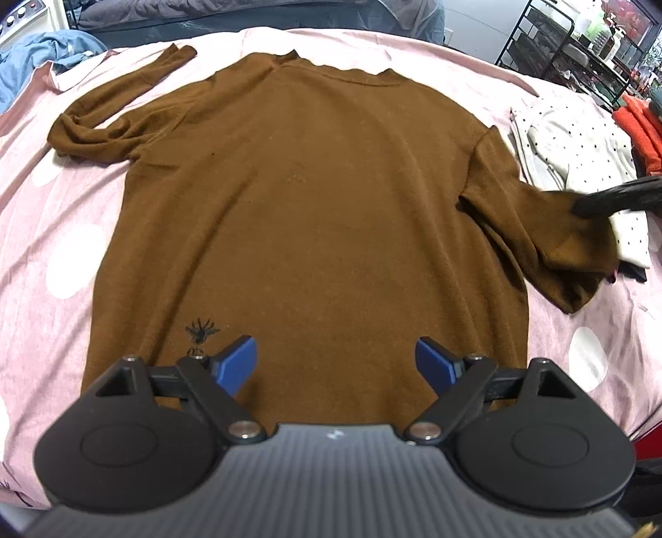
- depth at the surface at (104, 112): 0.292 metres.
- depth at the surface at (485, 48): 1.162 metres.
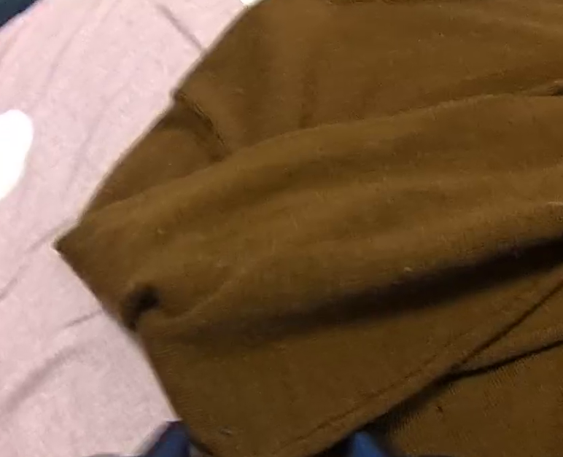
- depth at the surface at (195, 106): 0.235 metres.
- depth at the surface at (208, 57): 0.248 metres.
